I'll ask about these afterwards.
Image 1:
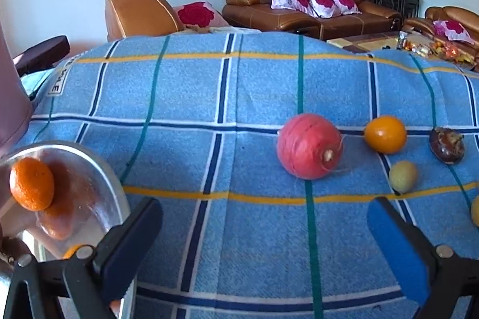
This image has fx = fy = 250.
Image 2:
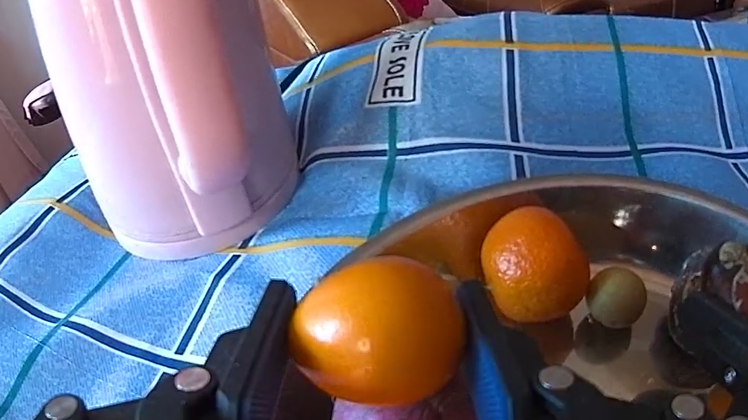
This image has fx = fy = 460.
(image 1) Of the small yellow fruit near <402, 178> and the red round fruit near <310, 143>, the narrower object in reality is the small yellow fruit.
